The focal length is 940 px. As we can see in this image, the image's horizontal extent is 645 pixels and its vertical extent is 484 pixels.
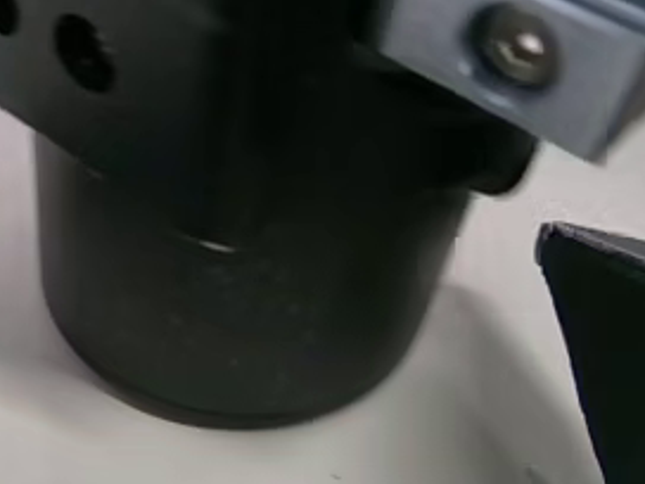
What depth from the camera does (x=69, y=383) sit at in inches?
3.97

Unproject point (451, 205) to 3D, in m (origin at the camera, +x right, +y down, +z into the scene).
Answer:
(0.012, -0.004, 0.092)

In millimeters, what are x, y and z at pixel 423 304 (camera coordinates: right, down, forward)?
(10, 7, 104)

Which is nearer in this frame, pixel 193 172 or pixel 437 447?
pixel 193 172

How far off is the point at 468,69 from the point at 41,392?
60 millimetres

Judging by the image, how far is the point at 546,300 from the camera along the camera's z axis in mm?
120

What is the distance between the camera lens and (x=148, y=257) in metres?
0.085

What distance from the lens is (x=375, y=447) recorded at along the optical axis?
0.339 feet

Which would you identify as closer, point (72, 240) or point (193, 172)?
point (193, 172)

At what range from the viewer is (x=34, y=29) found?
6.6 centimetres

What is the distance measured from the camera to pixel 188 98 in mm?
62

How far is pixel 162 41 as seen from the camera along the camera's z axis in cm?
6.1

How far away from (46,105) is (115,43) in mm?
11

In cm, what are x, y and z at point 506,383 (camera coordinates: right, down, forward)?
(2.0, 1.6, 11.1)

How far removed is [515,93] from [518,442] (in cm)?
5.2

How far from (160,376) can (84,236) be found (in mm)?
18

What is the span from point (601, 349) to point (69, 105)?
0.174 feet

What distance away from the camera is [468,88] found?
0.066 m

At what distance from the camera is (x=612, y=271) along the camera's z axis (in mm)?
89

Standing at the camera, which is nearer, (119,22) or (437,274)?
(119,22)

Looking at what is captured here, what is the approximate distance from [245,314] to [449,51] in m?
0.035
